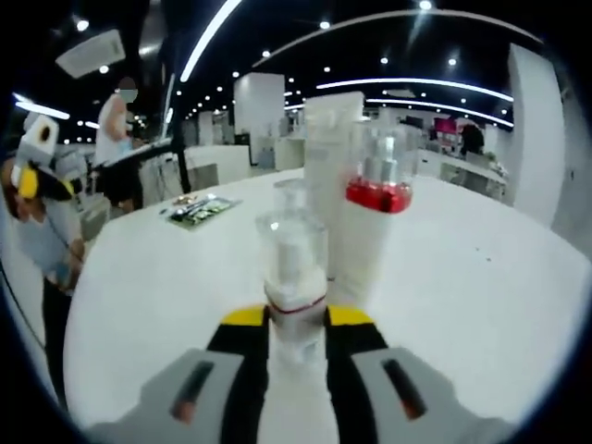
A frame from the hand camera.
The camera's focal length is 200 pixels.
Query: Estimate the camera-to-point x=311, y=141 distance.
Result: 5.7 inches.
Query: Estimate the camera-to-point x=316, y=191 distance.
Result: 6.0 inches.
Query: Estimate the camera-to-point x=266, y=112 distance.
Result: 165.2 inches.
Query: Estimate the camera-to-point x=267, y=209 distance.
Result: 16.3 inches.
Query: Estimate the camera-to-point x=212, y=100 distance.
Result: 171.8 inches.
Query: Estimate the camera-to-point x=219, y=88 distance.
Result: 170.2 inches.
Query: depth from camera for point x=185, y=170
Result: 30.6 inches.
